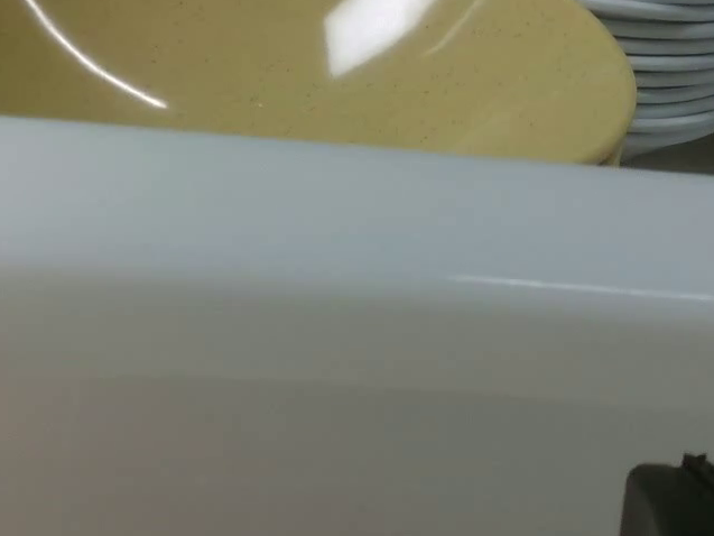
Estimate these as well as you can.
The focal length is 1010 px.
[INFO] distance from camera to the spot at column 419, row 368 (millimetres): 129
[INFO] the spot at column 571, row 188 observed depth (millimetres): 139
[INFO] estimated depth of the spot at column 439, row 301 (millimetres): 124
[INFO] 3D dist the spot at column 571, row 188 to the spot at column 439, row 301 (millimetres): 28
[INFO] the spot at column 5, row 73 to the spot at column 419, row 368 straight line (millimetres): 237
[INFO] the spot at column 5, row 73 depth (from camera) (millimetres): 320
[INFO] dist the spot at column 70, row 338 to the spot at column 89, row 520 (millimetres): 60
